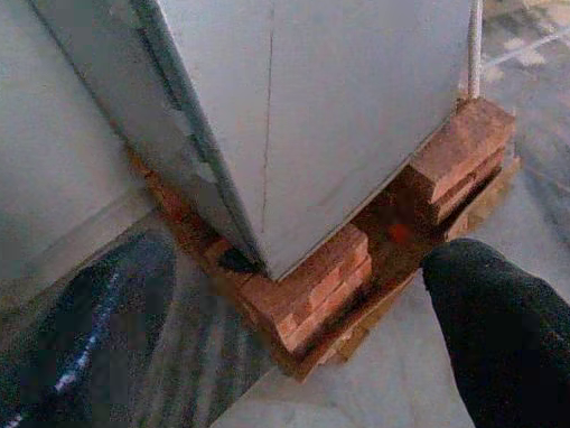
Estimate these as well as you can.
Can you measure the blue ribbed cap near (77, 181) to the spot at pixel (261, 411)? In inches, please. I can't spot any blue ribbed cap.
